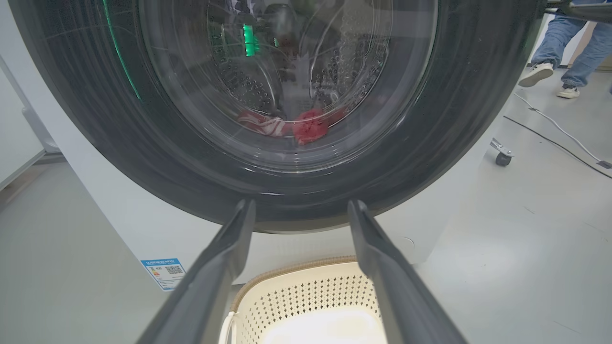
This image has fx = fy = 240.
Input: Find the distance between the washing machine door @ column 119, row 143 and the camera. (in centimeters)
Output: 23.0 centimeters
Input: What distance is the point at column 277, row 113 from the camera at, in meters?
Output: 0.340 meters
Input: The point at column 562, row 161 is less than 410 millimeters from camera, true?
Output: nope
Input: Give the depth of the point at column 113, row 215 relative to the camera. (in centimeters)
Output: 33.1 centimeters
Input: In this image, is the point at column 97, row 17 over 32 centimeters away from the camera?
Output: nope
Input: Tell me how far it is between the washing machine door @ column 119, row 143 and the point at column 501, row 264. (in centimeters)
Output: 78.5 centimeters
